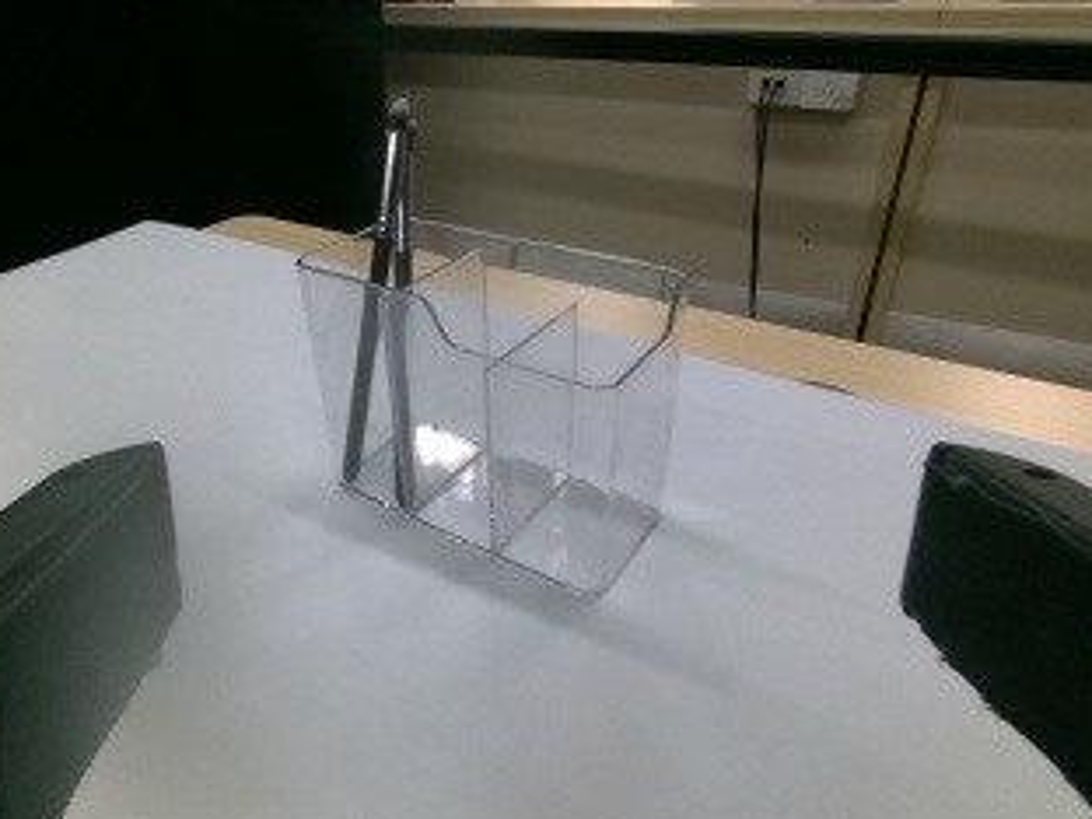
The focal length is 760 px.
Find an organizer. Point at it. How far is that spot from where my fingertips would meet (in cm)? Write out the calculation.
Where the fingertips would meet: at (531, 461), depth ~ 11.2 cm
Organizer: at (505, 383), depth ~ 23.7 cm
Forward = object depth - fingertip depth = 23.7 - 11.2 = 12.5 cm
Right of the fingertips ~ 0.2 cm
Down from the fingertips ~ -1.7 cm
Distance = sqrt(forward**2 + right**2 + down**2) = sqrt(12.5**2 + 0.2**2 + (-1.7)**2) = 12.6 cm
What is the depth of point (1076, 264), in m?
1.164
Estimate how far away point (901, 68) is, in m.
0.868
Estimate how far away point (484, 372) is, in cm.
24.0
